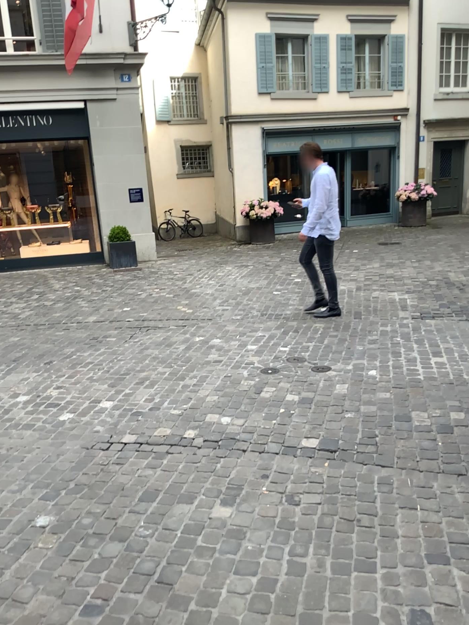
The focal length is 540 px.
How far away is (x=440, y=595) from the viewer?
6.78 feet

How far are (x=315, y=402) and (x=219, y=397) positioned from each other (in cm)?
73

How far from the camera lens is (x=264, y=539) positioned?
2.44 meters

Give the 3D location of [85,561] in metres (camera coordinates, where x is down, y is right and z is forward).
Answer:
(1.08, -0.65, 2.35)

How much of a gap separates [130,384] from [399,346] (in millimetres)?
2381

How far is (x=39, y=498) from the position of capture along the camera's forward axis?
2871mm

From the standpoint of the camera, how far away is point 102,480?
3.01 metres

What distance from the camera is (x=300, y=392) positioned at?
13.3ft

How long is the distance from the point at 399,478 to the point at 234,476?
887mm

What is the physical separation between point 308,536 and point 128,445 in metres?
1.41

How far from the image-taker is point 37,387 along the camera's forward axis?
4460mm

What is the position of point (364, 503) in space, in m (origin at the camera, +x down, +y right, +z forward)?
(0.95, 0.64, 2.66)

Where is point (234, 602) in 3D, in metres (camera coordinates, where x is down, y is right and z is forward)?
(1.12, 0.00, 2.08)

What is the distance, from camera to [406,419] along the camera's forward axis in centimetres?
348

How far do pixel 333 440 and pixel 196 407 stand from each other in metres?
1.07

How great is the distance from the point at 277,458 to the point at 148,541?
974mm

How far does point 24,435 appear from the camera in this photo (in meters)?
3.64

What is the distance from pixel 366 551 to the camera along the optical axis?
232cm
